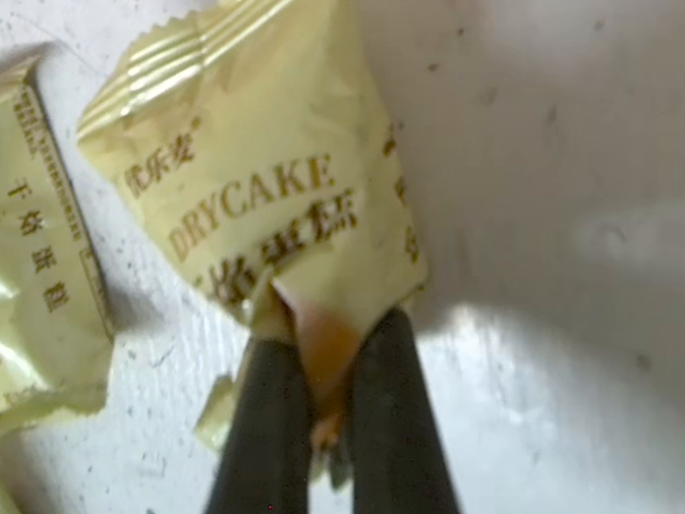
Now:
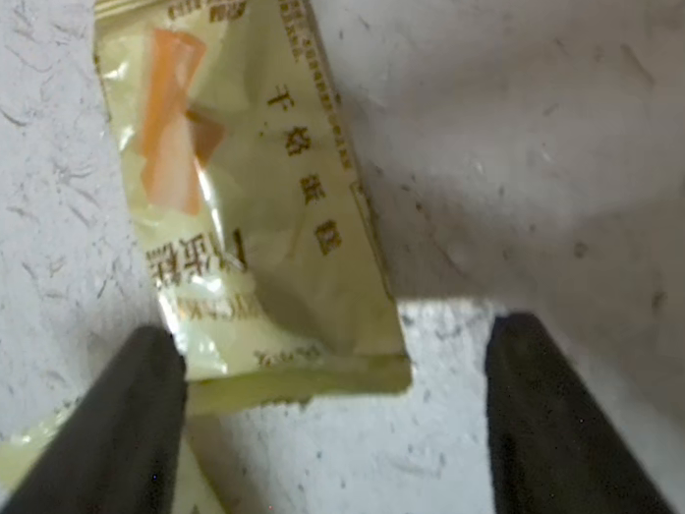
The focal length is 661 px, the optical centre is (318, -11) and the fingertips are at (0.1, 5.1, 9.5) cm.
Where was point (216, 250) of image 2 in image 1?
out of view
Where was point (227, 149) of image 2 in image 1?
out of view
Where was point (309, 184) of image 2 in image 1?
[40, 256]
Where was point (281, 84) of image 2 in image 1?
[20, 177]
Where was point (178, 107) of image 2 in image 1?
out of view
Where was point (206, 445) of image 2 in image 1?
[14, 472]
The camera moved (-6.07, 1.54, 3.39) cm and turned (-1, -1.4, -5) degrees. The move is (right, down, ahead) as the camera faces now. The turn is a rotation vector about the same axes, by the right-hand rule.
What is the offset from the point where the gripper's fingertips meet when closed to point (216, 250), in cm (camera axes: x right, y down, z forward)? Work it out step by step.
Same point in image 1: out of view, so can't triangulate
Depth ≈ 11.1 cm
Right of the camera ≈ -1.7 cm
Down from the camera ≈ 4.1 cm
Offset = (right, down, depth) - fingertips = (-1.7, 4.1, 11.1) - (0.1, 5.1, 9.5) = (-1.8, -1.0, 1.6) cm
Between the fingers? no
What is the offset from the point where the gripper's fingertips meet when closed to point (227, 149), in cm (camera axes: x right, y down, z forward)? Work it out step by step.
Same point in image 1: out of view, so can't triangulate
Depth ≈ 11.2 cm
Right of the camera ≈ -1.6 cm
Down from the camera ≈ 2.5 cm
Offset = (right, down, depth) - fingertips = (-1.6, 2.5, 11.2) - (0.1, 5.1, 9.5) = (-1.7, -2.6, 1.7) cm
Between the fingers? no
